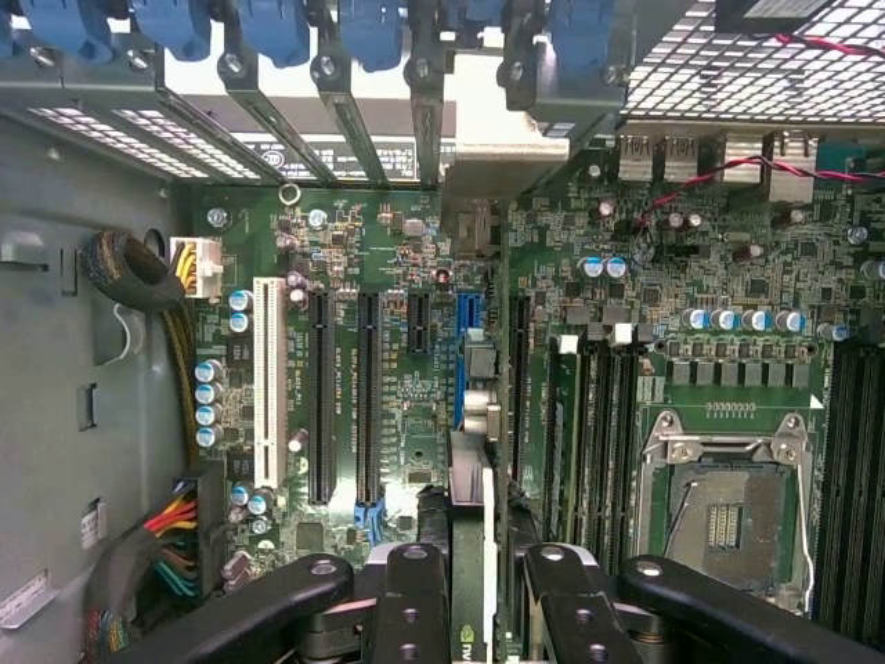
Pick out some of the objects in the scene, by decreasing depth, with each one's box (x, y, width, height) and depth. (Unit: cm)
green computer motherboard: [194, 151, 691, 460]; 23.3 cm
black cable bundle: [84, 524, 78, 140]; 17.2 cm
black cable bundle: [83, 231, 115, 234]; 16.5 cm
red and black wire: [773, 33, 112, 25]; 11.7 cm

